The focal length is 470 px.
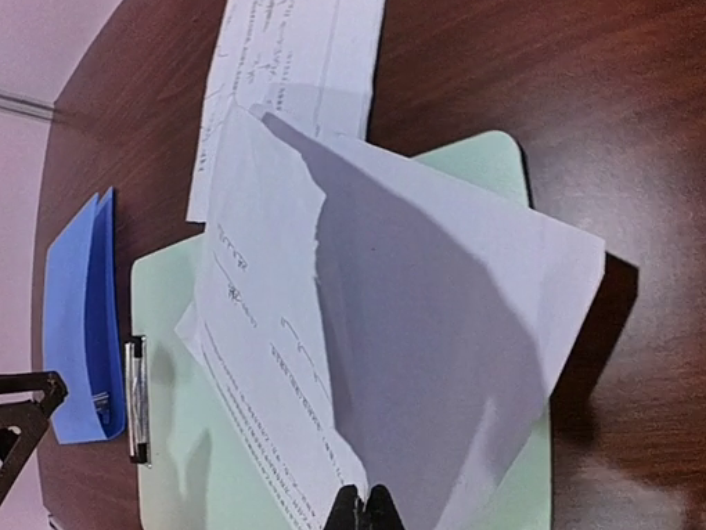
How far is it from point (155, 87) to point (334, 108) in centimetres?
24.4

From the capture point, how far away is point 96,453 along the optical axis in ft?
1.294

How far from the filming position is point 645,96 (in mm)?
128

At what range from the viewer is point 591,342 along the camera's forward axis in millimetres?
134

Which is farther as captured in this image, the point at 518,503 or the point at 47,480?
the point at 47,480

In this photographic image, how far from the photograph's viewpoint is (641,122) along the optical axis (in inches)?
5.07

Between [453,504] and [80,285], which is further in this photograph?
[80,285]

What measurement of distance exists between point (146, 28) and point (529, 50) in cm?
43.5

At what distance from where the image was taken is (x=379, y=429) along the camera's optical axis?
0.169 meters

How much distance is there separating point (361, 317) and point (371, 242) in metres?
0.029

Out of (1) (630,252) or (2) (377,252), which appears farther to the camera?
(2) (377,252)

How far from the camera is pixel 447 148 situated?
173mm

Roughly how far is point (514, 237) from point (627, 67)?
0.073 m

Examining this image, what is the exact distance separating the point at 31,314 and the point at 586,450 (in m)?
0.789

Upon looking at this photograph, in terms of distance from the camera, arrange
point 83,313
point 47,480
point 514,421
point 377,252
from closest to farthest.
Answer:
point 514,421 < point 377,252 < point 83,313 < point 47,480

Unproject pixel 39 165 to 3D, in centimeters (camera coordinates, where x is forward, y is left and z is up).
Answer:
(72.7, 57.8, 18.3)

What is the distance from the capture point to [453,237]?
0.161m

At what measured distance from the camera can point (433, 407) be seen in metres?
0.158

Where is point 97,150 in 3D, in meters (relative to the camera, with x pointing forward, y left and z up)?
(0.469, 0.288, 0.129)

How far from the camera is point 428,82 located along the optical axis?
187 millimetres

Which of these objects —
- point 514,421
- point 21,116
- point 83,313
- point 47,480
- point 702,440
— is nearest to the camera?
point 702,440

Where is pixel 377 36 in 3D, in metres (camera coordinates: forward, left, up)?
(0.207, -0.011, 0.108)

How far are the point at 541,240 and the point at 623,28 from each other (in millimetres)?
84
